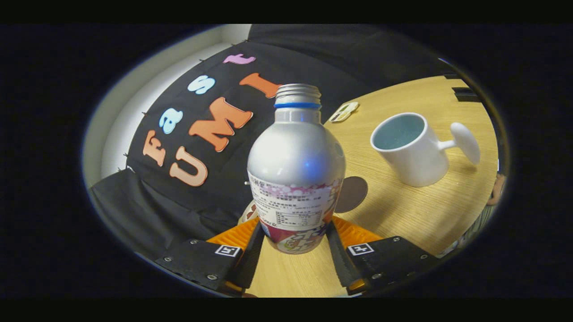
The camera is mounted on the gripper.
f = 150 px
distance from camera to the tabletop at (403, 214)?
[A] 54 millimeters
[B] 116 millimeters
[B]
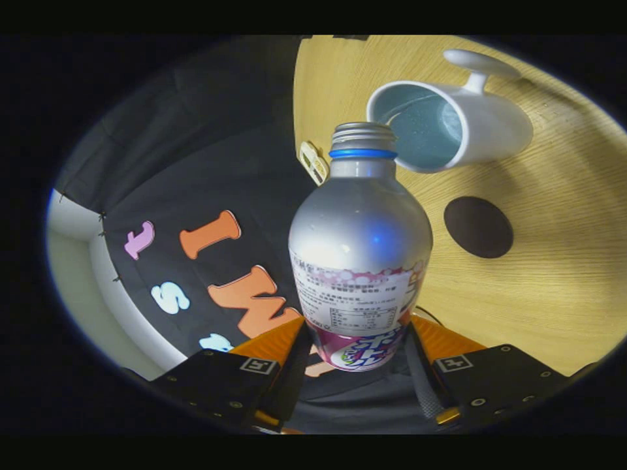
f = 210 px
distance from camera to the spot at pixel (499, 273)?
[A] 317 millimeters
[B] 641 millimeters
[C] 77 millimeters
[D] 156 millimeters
[D]
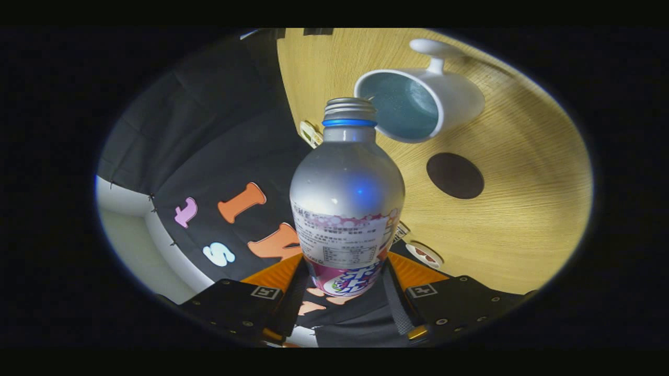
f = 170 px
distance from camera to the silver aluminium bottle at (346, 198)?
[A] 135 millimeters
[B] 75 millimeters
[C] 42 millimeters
[B]
